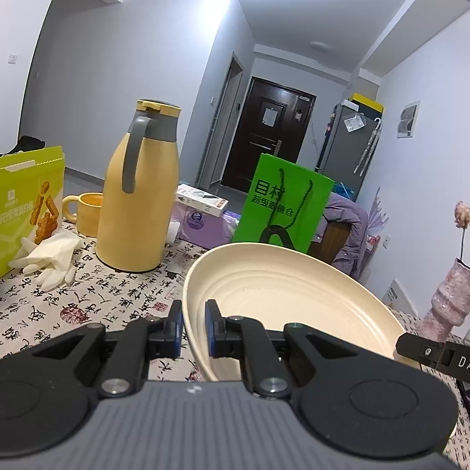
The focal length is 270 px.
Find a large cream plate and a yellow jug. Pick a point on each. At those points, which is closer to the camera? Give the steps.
Large cream plate: pixel (278, 286), depth ≈ 22.1 cm
Yellow jug: pixel (141, 182), depth ≈ 44.5 cm
Compare the depths: 22.1 < 44.5
Answer: large cream plate
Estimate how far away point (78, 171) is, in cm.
332.2
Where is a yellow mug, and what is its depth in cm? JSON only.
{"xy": [87, 214], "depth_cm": 57.9}
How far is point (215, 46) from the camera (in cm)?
240.2
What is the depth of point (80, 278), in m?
0.46
